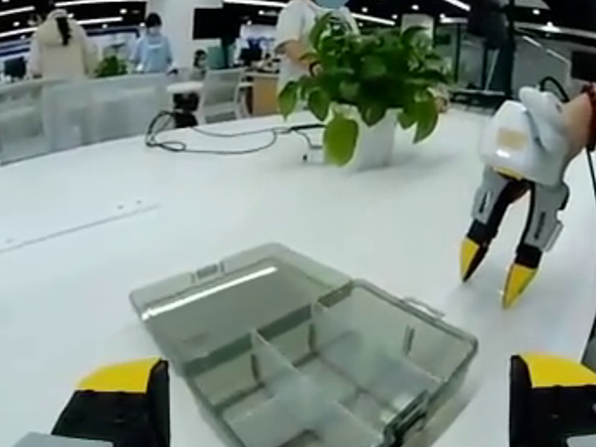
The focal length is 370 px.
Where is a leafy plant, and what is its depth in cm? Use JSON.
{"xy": [364, 77], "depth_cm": 66.0}
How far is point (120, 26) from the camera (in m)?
4.86
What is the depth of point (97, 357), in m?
0.23
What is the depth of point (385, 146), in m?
0.77
